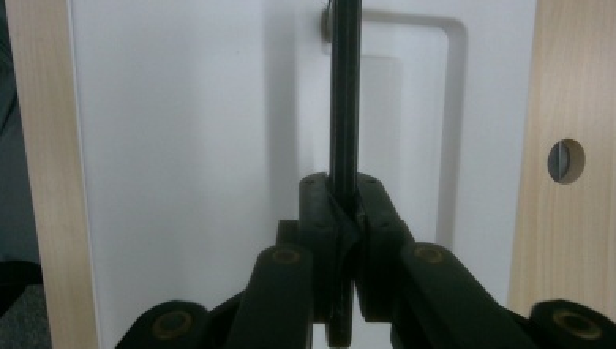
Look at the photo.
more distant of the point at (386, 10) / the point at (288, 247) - the point at (386, 10)
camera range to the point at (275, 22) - 29.4 centimeters
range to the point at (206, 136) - 29.5 centimeters
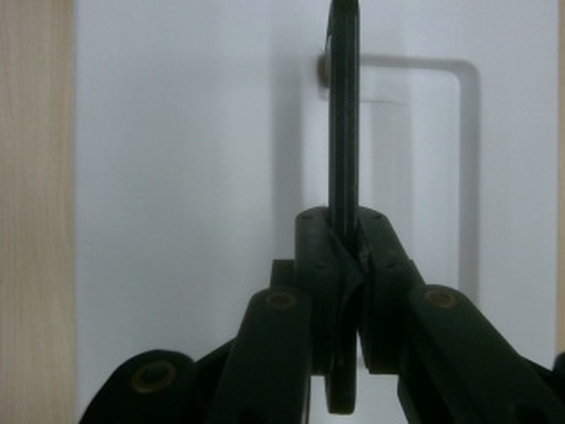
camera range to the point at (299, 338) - 6.4 centimeters
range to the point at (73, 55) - 26.0 centimeters
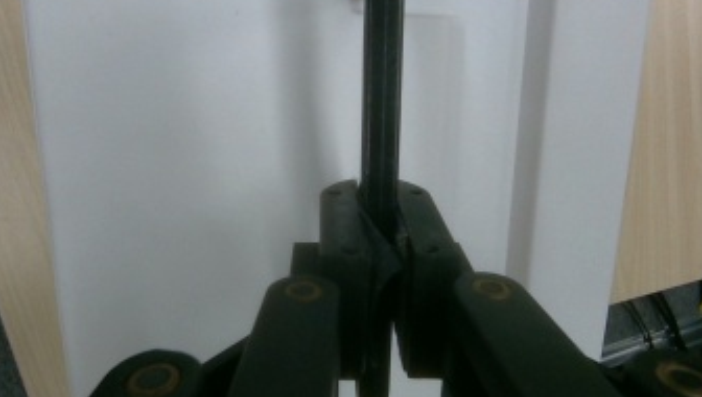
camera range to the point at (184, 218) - 27.7 centimeters
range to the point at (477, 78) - 29.7 centimeters
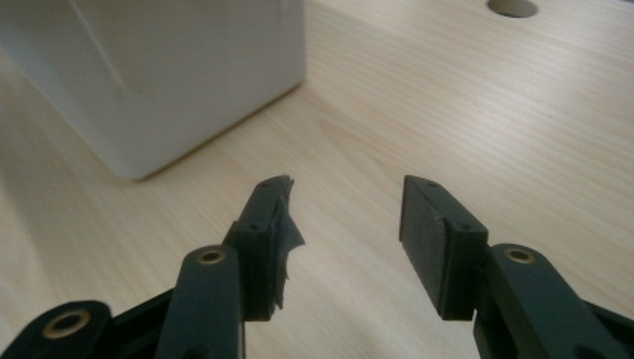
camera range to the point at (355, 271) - 16.6 centimeters
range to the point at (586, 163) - 20.3 centimeters
